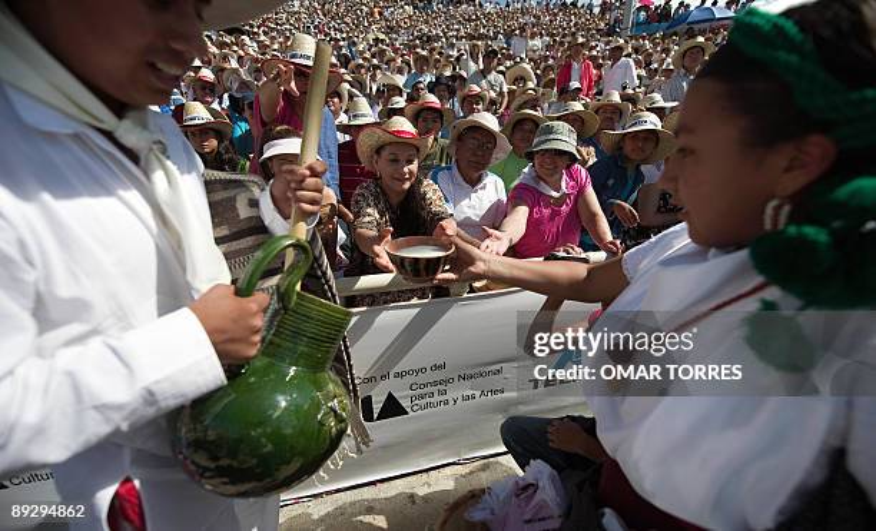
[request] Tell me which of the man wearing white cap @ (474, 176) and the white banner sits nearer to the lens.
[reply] The white banner.
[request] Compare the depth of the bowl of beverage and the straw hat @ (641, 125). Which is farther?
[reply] The straw hat.
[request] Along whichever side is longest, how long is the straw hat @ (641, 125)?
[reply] Roughly 1.2 ft.
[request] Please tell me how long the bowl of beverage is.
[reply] Roughly 0.5 ft.
